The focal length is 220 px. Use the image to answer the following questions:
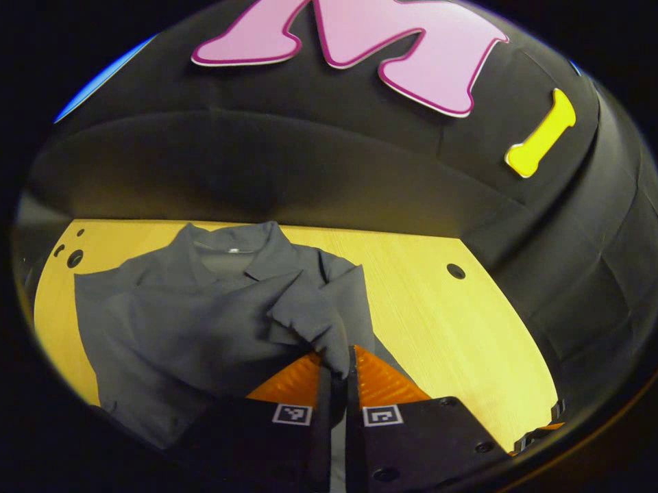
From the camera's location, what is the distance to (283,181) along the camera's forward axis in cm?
29.9

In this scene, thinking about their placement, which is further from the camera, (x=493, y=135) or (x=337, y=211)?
(x=337, y=211)

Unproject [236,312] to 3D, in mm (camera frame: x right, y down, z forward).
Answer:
(-98, 77, 205)

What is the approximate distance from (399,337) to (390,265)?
15.9 cm

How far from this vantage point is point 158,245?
291mm

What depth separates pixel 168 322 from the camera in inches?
7.27

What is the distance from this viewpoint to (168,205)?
0.30 meters

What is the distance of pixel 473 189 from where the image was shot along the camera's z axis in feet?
1.07

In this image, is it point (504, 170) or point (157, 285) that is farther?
point (504, 170)

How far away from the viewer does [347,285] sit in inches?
11.32

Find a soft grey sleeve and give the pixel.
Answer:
(309, 311)

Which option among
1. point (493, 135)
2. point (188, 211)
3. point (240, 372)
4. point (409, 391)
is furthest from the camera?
point (188, 211)

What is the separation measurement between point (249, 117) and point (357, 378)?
11.33 inches

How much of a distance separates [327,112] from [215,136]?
13.9 centimetres

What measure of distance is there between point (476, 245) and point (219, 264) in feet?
1.98

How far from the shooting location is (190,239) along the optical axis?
11.00 inches

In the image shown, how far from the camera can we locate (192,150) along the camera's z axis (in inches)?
8.62

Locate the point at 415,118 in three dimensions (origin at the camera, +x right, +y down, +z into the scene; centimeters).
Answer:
(10.4, -18.3, 21.5)
